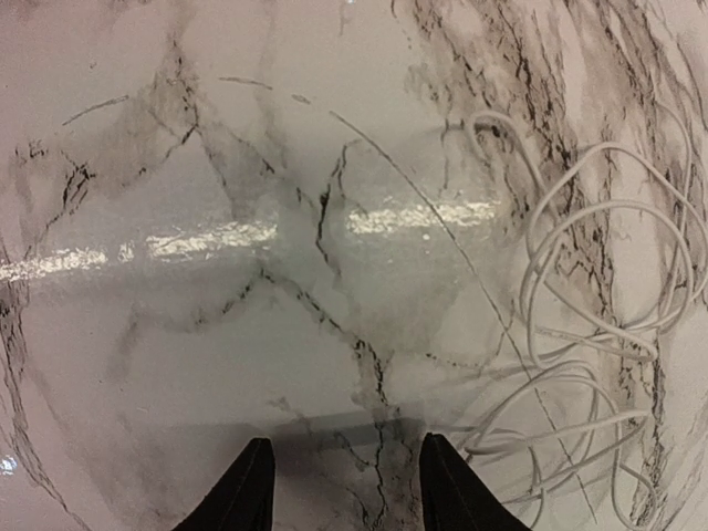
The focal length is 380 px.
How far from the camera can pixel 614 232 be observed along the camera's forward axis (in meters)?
0.099

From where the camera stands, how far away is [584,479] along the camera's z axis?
10.8cm

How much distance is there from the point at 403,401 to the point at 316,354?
27 mm

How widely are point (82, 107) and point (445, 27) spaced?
103 millimetres

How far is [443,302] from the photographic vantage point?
96 millimetres

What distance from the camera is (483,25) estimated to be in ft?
0.294

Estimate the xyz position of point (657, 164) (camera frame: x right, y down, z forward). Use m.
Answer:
(0.108, -0.034, 0.098)

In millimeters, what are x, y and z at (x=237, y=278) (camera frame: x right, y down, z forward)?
(-26, 4, 91)

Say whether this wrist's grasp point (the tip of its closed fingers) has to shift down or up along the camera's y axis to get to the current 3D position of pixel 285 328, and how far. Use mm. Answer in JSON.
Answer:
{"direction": "up", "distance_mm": 36}

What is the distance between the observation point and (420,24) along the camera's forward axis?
0.289 feet

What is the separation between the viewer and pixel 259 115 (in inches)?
3.44

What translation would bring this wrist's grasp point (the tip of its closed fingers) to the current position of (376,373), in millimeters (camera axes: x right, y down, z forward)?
(7, -23, 2)

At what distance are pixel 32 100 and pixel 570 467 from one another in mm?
214

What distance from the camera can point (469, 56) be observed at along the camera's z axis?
0.295 ft

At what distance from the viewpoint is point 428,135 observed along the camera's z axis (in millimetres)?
91

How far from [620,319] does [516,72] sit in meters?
0.084

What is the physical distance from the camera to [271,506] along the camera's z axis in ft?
0.287

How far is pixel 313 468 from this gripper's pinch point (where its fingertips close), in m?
0.012

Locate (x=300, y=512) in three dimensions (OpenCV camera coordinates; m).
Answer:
(-0.014, 0.076, 0.099)

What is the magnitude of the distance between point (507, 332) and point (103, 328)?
0.364 ft

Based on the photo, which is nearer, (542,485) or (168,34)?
(168,34)

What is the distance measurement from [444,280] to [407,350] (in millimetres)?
20

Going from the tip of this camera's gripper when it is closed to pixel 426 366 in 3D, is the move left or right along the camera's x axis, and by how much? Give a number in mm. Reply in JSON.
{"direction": "right", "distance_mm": 20}
